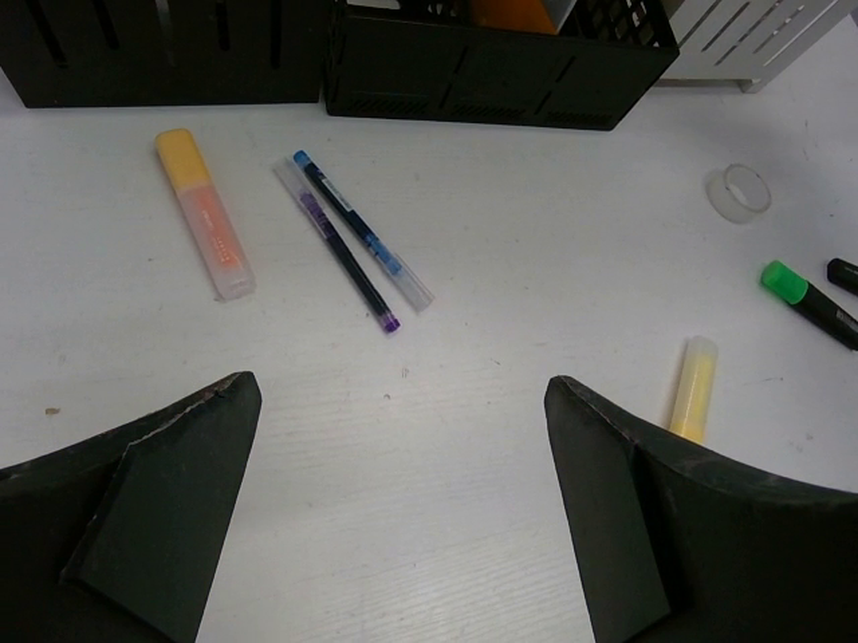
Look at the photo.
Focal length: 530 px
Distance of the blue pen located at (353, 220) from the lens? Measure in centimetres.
36.0 cm.
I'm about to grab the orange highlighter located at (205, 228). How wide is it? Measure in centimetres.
2.5 cm.
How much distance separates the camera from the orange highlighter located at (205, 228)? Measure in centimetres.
32.5 cm.
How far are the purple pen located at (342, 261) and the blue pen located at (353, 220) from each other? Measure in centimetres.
3.1 cm.
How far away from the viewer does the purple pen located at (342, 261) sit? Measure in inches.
13.9 in.
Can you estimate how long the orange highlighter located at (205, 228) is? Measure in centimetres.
11.7 cm.
